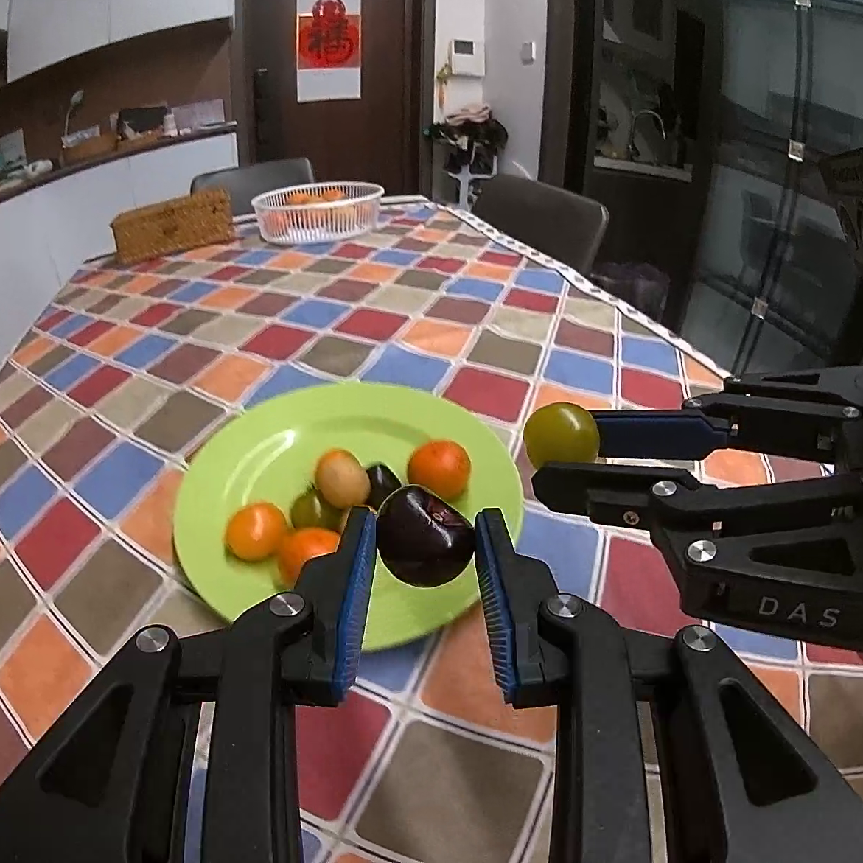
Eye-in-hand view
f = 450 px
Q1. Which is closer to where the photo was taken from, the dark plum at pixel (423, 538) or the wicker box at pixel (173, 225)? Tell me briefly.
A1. The dark plum is closer.

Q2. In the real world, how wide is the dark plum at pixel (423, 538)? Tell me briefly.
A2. roughly 29 millimeters

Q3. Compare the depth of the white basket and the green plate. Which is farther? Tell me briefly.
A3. The white basket, it's more distant.

